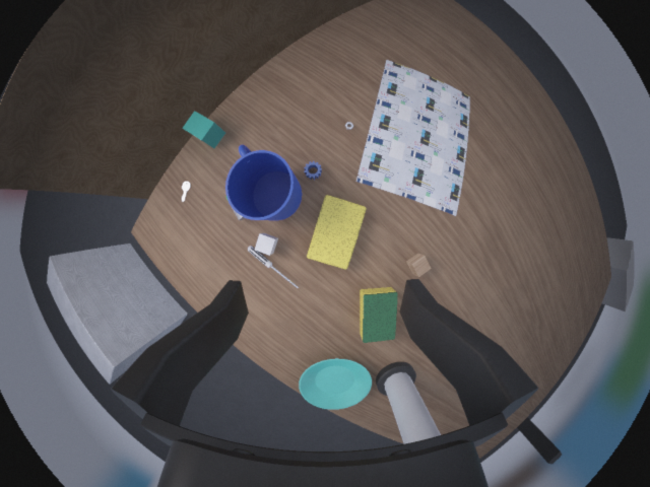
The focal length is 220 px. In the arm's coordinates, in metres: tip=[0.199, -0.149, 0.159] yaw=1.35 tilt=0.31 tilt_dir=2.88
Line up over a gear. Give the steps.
Gear: at (313, 165)
Going straight down, the gripper lands at: (322, 248)
Offset right in the picture ≈ -0.015 m
Offset up in the picture ≈ 0.138 m
Picture right, in the arm's axes = (cos(yaw), sin(yaw)) = (cos(1.35), sin(1.35)) = (0.219, 0.976)
Picture up, in the arm's axes = (-sin(yaw), cos(yaw)) = (-0.976, 0.219)
Move = offset right × picture right + offset up × picture up = -0.015 × (0.219, 0.976) + 0.138 × (-0.976, 0.219) = (-0.138, 0.016) m
Target = tip + move = (0.199, -0.149) + (-0.138, 0.016) = (0.061, -0.133) m
Distance to move = √((-0.138)² + 0.016²) = 0.139 m
Lined up already (within 0.02 m)? 0.139 ≥ 0.02, so no
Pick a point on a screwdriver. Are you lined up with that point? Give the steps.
Screwdriver: at (266, 262)
Going straight down, the gripper lands at: (322, 248)
Offset right in the picture ≈ -0.099 m
Offset up in the picture ≈ -0.026 m
Picture right, in the arm's axes = (cos(yaw), sin(yaw)) = (cos(1.35), sin(1.35)) = (0.219, 0.976)
Picture up, in the arm's axes = (-sin(yaw), cos(yaw)) = (-0.976, 0.219)
Move = offset right × picture right + offset up × picture up = -0.099 × (0.219, 0.976) + (-0.026) × (-0.976, 0.219) = (0.004, -0.102) m
Target = tip + move = (0.199, -0.149) + (0.004, -0.102) = (0.203, -0.251) m
Distance to move = √(0.004² + (-0.102)²) = 0.102 m
Lined up (within 0.02 m)? 0.102 ≥ 0.02, so no
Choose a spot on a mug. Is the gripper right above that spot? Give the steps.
Mug: at (262, 186)
Going straight down, the gripper lands at: (322, 248)
Offset right in the picture ≈ -0.105 m
Offset up in the picture ≈ 0.107 m
Picture right, in the arm's axes = (cos(yaw), sin(yaw)) = (cos(1.35), sin(1.35)) = (0.219, 0.976)
Picture up, in the arm's axes = (-sin(yaw), cos(yaw)) = (-0.976, 0.219)
Move = offset right × picture right + offset up × picture up = -0.105 × (0.219, 0.976) + 0.107 × (-0.976, 0.219) = (-0.127, -0.079) m
Target = tip + move = (0.199, -0.149) + (-0.127, -0.079) = (0.072, -0.228) m
Distance to move = √((-0.127)² + (-0.079)²) = 0.150 m
Lined up (within 0.02 m)? 0.150 ≥ 0.02, so no
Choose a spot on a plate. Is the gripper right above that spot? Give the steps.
Plate: at (335, 384)
Going straight down, the gripper lands at: (322, 248)
Offset right in the picture ≈ 0.023 m
Offset up in the picture ≈ -0.297 m
Picture right, in the arm's axes = (cos(yaw), sin(yaw)) = (cos(1.35), sin(1.35)) = (0.219, 0.976)
Picture up, in the arm's axes = (-sin(yaw), cos(yaw)) = (-0.976, 0.219)
Move = offset right × picture right + offset up × picture up = 0.023 × (0.219, 0.976) + (-0.297) × (-0.976, 0.219) = (0.295, -0.043) m
Target = tip + move = (0.199, -0.149) + (0.295, -0.043) = (0.494, -0.192) m
Distance to move = √(0.295² + (-0.043)²) = 0.298 m
Lined up (within 0.02 m)? 0.298 ≥ 0.02, so no
